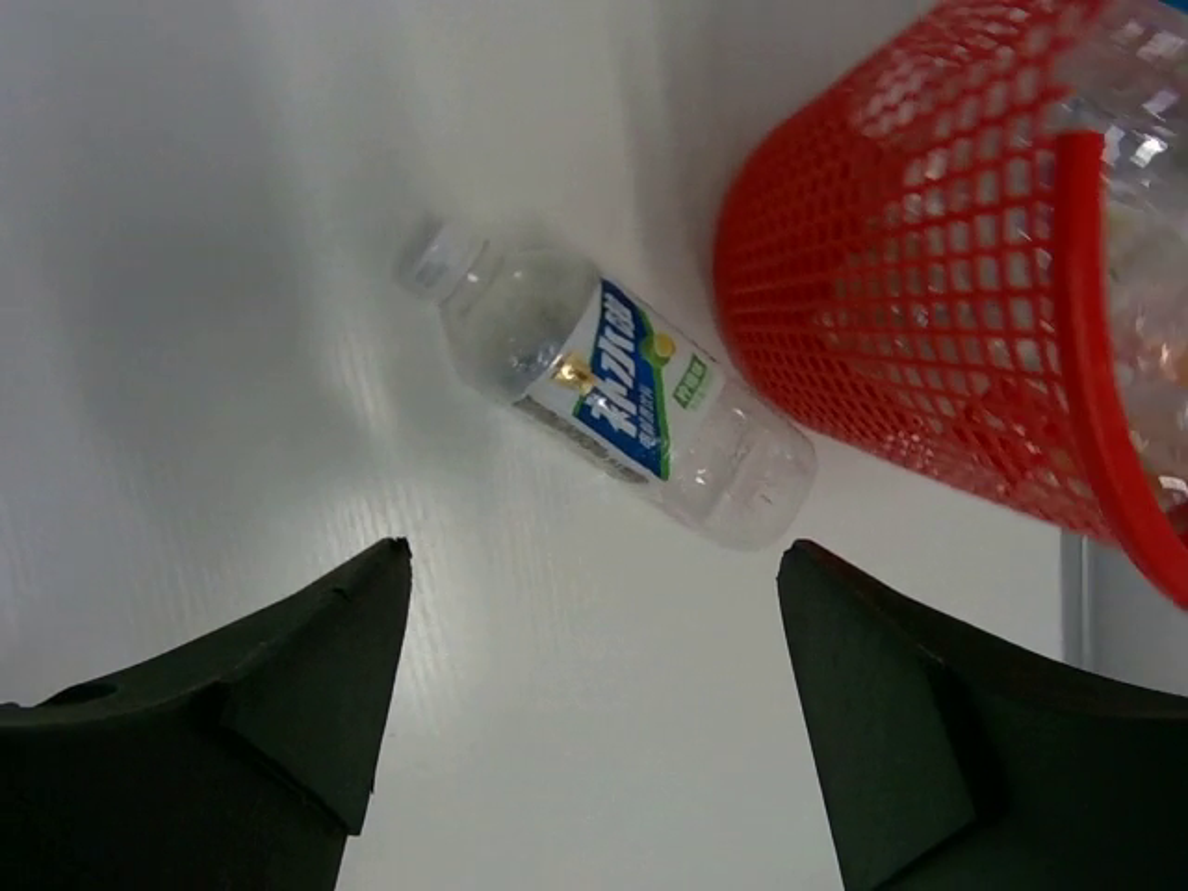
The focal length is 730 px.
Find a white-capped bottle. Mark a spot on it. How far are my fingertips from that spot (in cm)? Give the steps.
Where the fingertips would meet: at (593, 560), depth: about 14.9 cm
White-capped bottle: at (546, 335), depth: about 27.6 cm
Ahead = object depth - fingertip depth = 27.6 - 14.9 = 12.7 cm
Right of the fingertips: about -2.0 cm
Down from the fingertips: about -6.7 cm
Straight-line distance = sqrt(ahead^2 + right^2 + down^2) = sqrt(12.7^2 + (-2.0)^2 + (-6.7)^2) = 14.5 cm
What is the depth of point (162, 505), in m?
0.286
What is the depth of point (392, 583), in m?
0.138
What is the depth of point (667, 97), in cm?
34.8
